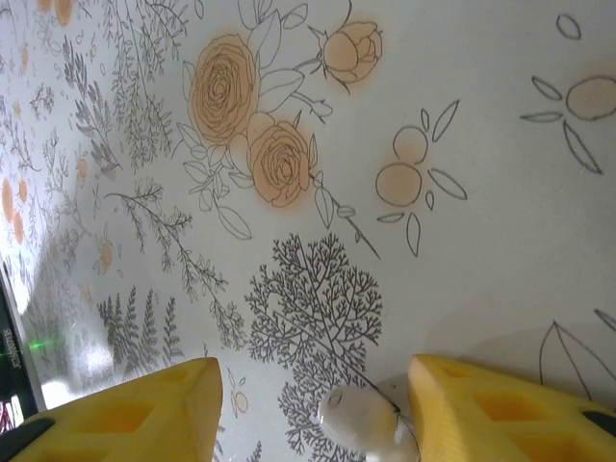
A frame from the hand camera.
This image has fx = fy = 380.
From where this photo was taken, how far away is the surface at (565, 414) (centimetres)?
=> 6.2 cm
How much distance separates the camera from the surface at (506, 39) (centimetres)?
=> 7.8 cm
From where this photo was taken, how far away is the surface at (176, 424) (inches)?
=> 2.6 in
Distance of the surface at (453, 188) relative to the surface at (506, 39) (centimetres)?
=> 3.2 cm
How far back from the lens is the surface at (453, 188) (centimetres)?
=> 8.7 cm
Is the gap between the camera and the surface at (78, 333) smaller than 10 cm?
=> no
